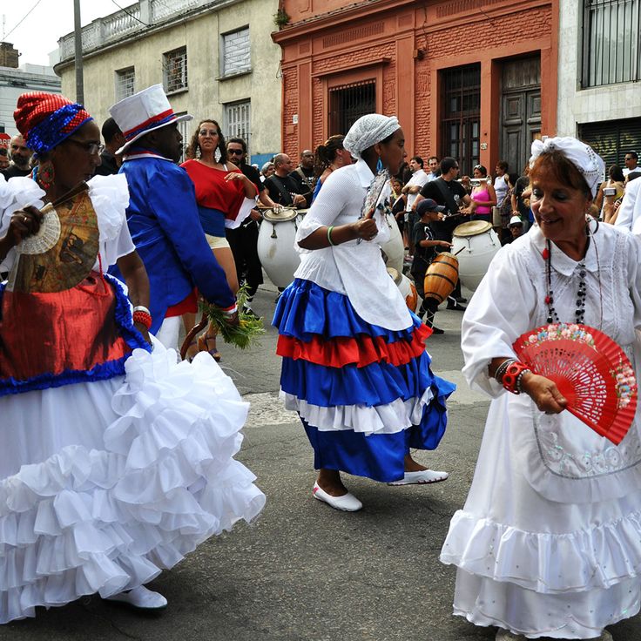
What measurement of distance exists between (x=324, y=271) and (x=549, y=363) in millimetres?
1895

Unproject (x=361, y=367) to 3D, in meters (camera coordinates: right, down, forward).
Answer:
(0.20, 0.23, 4.43)

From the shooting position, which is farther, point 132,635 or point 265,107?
point 265,107

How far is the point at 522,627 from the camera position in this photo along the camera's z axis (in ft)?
9.61

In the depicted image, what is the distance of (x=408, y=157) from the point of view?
70.7ft

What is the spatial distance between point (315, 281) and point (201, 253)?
58 centimetres

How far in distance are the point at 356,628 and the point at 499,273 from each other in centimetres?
132

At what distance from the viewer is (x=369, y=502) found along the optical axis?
4.55 meters

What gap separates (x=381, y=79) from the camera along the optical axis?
72.3 feet

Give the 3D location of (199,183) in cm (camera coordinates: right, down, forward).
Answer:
(-104, -118, 792)

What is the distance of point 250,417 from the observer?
623 cm

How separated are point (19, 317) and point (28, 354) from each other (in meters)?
0.13

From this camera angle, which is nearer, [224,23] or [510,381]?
[510,381]

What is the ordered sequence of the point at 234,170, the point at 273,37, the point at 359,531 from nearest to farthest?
the point at 359,531 < the point at 234,170 < the point at 273,37

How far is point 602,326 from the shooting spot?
3.00m

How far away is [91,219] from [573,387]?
1765mm

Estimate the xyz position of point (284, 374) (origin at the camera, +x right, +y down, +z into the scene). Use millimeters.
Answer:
(-183, 275, 4648)

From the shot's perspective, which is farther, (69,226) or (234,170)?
(234,170)

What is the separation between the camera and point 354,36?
22688mm

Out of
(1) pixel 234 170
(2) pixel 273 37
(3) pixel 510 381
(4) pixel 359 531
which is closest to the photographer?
(3) pixel 510 381

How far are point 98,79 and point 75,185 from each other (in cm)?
3307

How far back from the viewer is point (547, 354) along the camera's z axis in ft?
9.31

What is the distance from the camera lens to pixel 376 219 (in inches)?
179
